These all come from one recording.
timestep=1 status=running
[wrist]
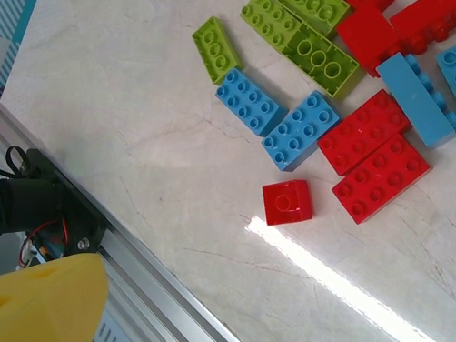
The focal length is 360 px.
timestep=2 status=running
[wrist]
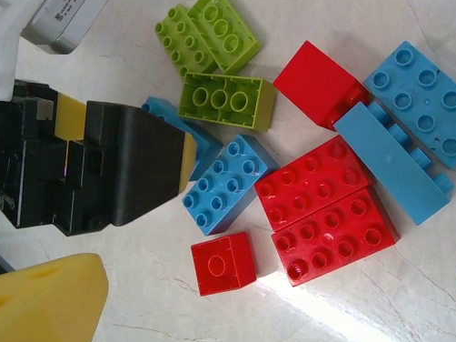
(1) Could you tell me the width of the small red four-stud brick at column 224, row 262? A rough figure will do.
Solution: 39 mm
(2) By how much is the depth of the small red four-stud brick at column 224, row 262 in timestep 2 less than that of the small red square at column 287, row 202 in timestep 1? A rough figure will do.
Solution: 59 mm
